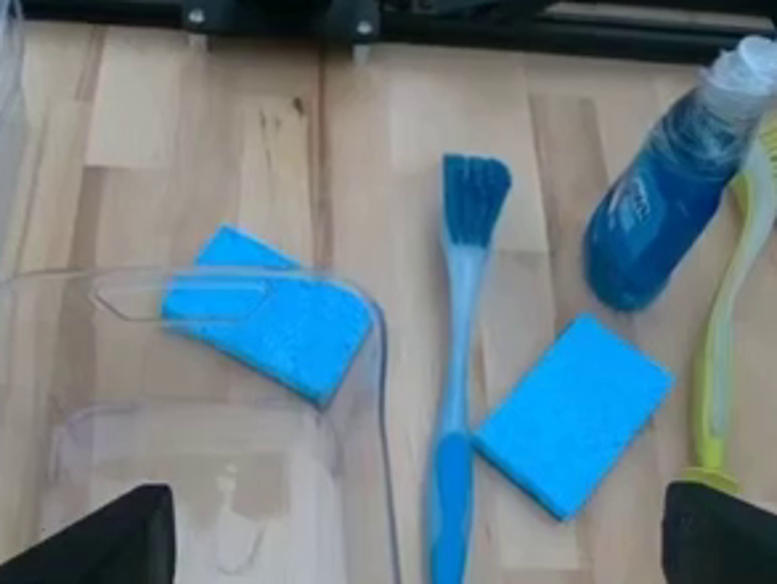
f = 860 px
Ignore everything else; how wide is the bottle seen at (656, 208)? 4.6 cm
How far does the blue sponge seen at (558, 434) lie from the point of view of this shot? 44.4 cm
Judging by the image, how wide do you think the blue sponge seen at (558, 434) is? 6.3 cm
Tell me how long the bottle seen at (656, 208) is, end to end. 16.4 cm
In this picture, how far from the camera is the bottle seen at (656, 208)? 43.6 cm
